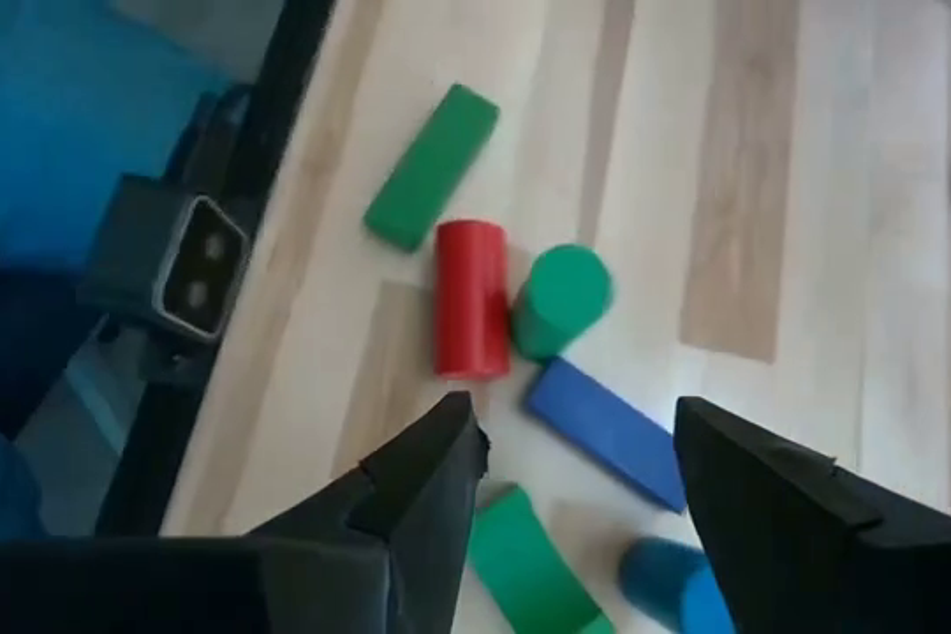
A graduated filter darkens the photo progressively toward its bottom edge. Which of the green bar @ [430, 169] or the red cylinder @ [472, 319] gets darkened more?
a: the green bar b: the red cylinder
b
If you spun the picture half a turn, which of the green bar or the green cylinder @ [562, 302] would sit lower in the frame?
a: the green bar b: the green cylinder
a
